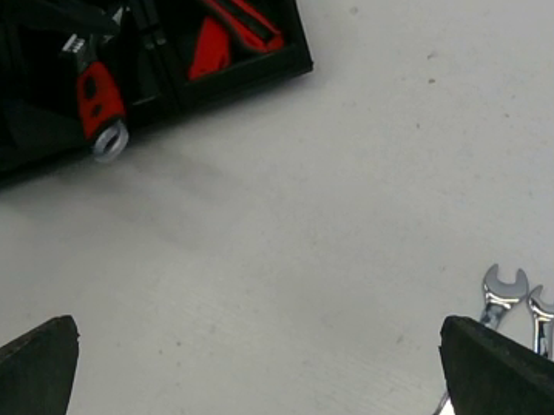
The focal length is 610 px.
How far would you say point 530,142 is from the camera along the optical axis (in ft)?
1.638

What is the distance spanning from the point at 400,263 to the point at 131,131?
0.252 m

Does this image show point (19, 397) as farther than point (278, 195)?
No

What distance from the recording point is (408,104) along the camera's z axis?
20.89 inches

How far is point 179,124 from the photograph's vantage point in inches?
21.87

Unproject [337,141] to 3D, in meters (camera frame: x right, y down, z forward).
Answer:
(0.051, -0.056, 0.525)

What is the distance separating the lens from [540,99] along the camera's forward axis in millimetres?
514

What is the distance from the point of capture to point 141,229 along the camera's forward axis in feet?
1.692

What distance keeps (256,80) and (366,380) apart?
0.262 meters

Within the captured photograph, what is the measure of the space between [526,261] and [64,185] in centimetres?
39.5

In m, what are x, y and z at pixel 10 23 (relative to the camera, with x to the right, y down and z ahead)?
(-0.162, -0.111, 0.369)

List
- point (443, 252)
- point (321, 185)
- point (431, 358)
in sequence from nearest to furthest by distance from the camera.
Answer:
1. point (431, 358)
2. point (443, 252)
3. point (321, 185)

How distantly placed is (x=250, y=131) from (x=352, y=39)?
0.429ft

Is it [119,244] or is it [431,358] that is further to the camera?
[119,244]

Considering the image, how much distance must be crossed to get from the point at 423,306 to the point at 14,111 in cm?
33.9

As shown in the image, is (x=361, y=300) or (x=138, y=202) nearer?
(x=361, y=300)

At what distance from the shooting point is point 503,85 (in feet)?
1.723

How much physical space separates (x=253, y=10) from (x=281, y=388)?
0.330 meters

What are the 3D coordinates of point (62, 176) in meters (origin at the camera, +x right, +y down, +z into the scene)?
(-0.195, -0.028, 0.550)

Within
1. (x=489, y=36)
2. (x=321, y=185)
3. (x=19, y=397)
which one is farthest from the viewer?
(x=489, y=36)

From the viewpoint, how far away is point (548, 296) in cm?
44.3

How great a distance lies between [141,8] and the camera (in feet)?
1.681

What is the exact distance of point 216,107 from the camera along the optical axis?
55.7 cm
